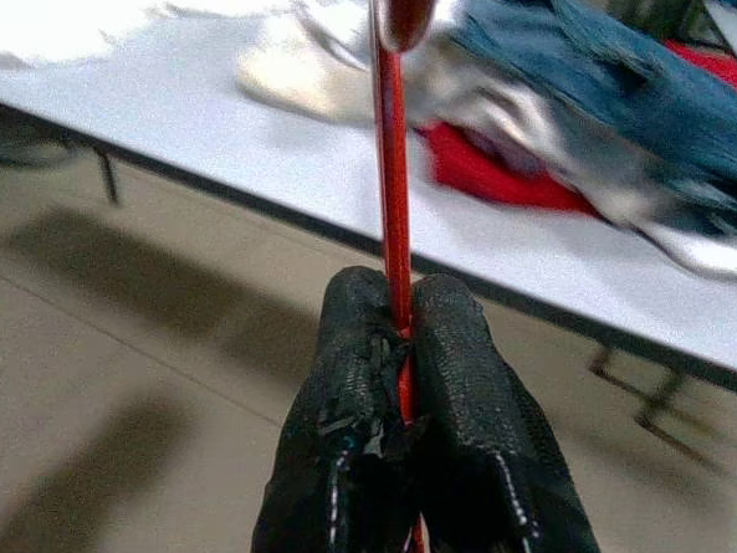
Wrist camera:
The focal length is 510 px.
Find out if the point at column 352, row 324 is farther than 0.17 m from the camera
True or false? false
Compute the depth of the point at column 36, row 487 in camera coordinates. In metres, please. 0.848 m
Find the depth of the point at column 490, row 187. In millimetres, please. 377 mm
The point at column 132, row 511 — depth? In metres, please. 0.844 m
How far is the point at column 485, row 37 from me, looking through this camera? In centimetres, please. 36.8 cm
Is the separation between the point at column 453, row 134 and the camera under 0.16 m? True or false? false
